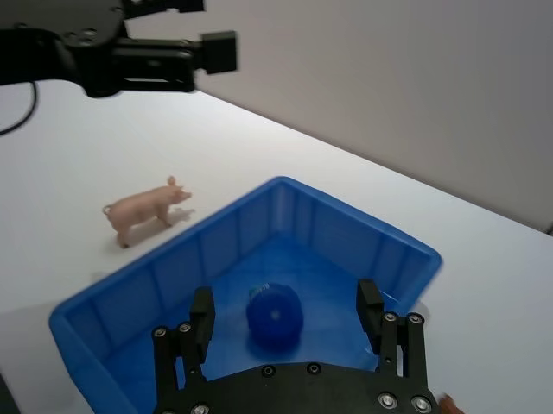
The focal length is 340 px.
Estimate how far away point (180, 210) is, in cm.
42.3
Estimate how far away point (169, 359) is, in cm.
13.5
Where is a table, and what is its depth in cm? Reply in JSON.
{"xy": [78, 147], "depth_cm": 53.2}
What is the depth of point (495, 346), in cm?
29.2
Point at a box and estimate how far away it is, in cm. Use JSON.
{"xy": [173, 266], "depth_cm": 28.0}
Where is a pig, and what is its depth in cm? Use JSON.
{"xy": [145, 210], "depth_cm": 35.7}
